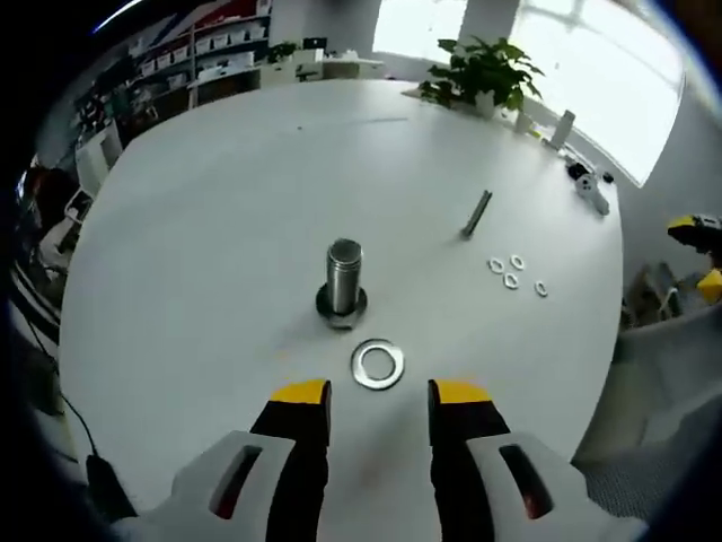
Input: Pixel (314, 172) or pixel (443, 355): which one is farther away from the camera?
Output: pixel (314, 172)
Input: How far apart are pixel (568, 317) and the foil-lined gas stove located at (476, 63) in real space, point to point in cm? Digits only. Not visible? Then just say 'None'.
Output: None
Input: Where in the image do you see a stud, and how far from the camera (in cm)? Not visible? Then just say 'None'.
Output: (343, 274), 12.4 cm
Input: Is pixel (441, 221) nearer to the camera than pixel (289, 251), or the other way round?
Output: pixel (289, 251)
